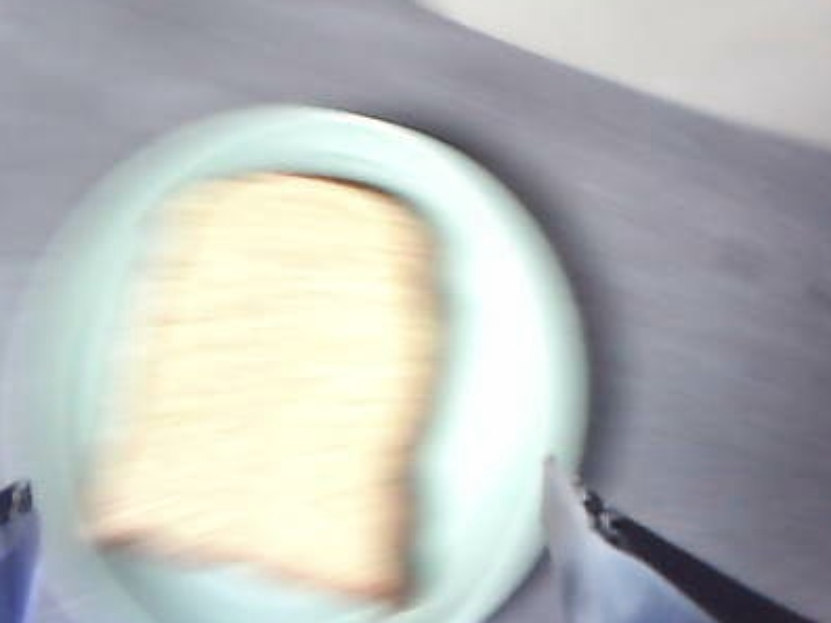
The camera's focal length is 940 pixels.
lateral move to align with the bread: 0.6 centimetres to the left
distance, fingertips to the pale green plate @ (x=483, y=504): 17.8 centimetres
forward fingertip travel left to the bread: 17.8 centimetres
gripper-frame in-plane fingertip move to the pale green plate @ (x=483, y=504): 5.9 centimetres to the right / 8.9 centimetres down
